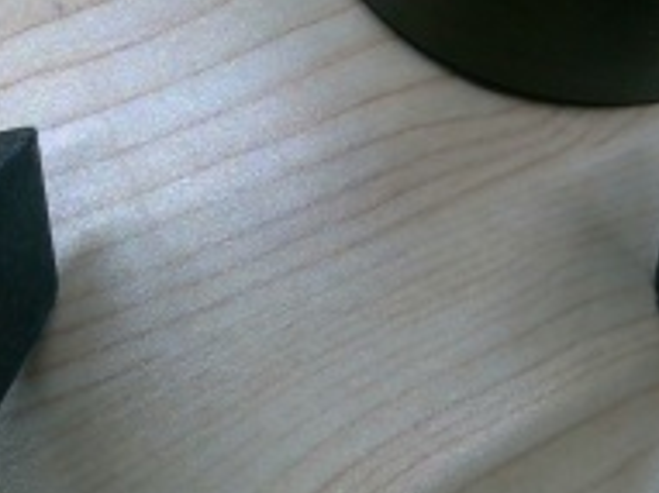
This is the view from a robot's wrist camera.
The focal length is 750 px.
- For this image, determine the depth of point (543, 136). Give it in cm.
- Roughly 10.9cm from the viewpoint.
- Checking: how far is point (174, 149) from my camera right now (cm)?
- Close to 10.6cm.
- depth of point (353, 408)
Give it in cm.
- 9.5cm or so.
- What is the distance between the camera and point (246, 87) (cm)?
- Maybe 10.9cm.
